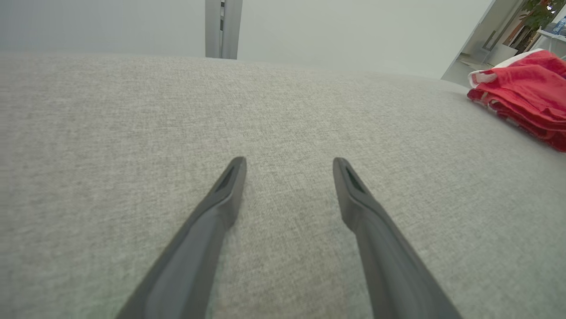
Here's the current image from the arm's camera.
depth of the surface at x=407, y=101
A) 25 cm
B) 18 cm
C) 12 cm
A) 25 cm
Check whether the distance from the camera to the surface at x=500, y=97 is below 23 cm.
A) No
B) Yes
A) No
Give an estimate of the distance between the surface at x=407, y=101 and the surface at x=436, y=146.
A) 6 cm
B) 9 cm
B) 9 cm
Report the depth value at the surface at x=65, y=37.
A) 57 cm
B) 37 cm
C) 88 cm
B) 37 cm
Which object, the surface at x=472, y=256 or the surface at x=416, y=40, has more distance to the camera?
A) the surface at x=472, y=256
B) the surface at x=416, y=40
B) the surface at x=416, y=40
